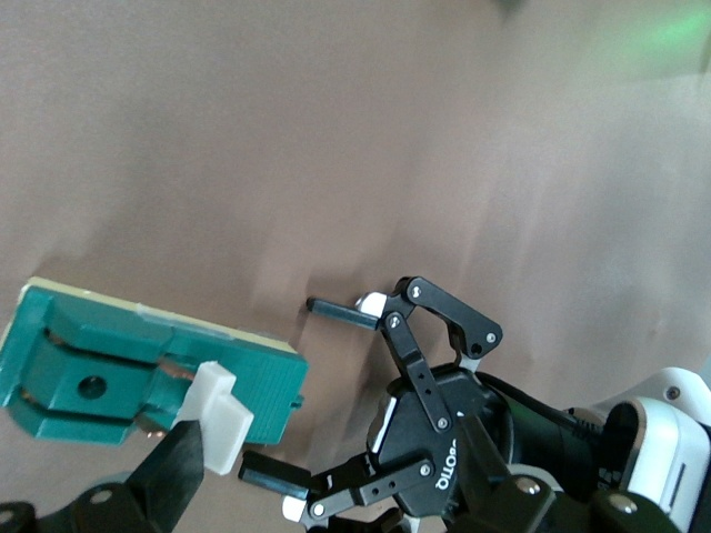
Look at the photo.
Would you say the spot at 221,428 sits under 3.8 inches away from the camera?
no
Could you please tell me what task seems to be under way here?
Handling or working on a teal device
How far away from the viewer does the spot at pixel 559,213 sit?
Somewhere near 13.1 inches.
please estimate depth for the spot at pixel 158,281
7.7 inches, roughly.
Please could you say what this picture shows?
The picture shows a black robotic gripper beside a teal, box-like object with a white piece, against a plain brownish-grey surface.
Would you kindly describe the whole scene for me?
A black robotic gripper with two open fingers reaches in from the lower right over a plain, brownish-grey surface. To its left is a teal, box-shaped object with a pale edge and a white piece in front of it, next to another dark mechanical part at the lower left. A faint green glow shows in the upper right corner.
